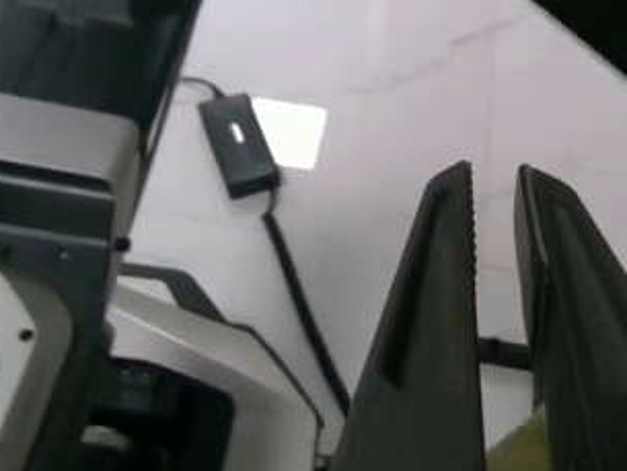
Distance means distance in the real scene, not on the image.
> need distance pixel 397,31 to pixel 510,369
Use a full sentence.
Taking depth into account, pixel 397,31 and pixel 510,369 are 82.2 cm apart.
> What's the depth of pixel 305,369 in this frame? Use a full sentence.
Pixel 305,369 appears at a camera distance of 112.6 cm.
> Report the depth value at pixel 52,430. Use a full sentence.
The camera sees pixel 52,430 at a depth of 40.9 cm.
> What depth does the camera see pixel 510,369 at? Use a full sentence.
From where the picture was taken, pixel 510,369 is about 112.3 cm away.
> Pixel 397,31 vs pixel 169,186: is the first one farther from the camera? Return a boolean.
True
> Estimate the camera's range to pixel 323,319. Use a full sentence.
The image puts pixel 323,319 at a depth of 117.1 cm.
